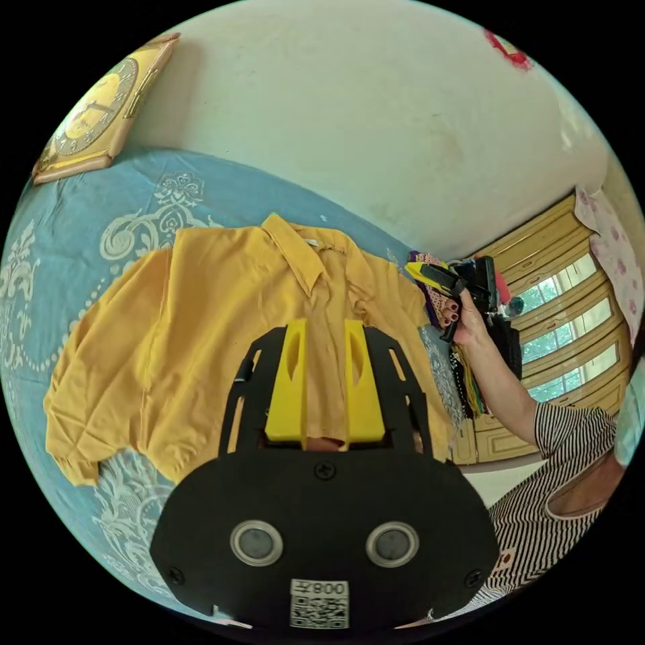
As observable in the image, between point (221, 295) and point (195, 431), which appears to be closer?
point (195, 431)

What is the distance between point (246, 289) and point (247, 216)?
0.709 ft

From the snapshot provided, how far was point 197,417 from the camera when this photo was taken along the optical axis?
196 millimetres

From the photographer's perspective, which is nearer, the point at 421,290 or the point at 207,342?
the point at 207,342

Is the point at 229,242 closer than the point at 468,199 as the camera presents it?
Yes

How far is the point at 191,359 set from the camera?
218 millimetres

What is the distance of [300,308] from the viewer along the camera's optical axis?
0.367 meters

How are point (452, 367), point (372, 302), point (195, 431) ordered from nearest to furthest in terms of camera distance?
point (195, 431) < point (372, 302) < point (452, 367)

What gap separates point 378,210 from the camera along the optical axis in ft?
2.560

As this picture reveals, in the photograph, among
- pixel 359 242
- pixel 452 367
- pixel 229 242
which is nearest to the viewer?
pixel 229 242

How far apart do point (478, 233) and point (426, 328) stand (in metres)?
1.028

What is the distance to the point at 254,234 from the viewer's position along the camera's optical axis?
1.145ft

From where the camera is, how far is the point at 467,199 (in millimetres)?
711

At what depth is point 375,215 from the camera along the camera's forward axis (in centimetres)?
80.8

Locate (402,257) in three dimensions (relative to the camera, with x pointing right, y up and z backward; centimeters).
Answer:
(41.3, 37.5, -90.9)

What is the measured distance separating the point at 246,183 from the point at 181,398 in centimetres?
54.7

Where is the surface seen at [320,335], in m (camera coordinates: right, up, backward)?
(-0.008, -0.014, -0.386)

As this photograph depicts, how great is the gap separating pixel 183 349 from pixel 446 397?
3.034 ft

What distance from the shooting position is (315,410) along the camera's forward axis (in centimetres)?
31.9

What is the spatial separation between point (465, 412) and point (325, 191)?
4.124 ft

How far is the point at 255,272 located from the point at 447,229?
1240 mm

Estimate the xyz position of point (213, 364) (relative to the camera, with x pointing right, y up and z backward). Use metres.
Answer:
(-0.157, -0.051, -0.237)

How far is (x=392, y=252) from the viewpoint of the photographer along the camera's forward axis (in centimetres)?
84.7
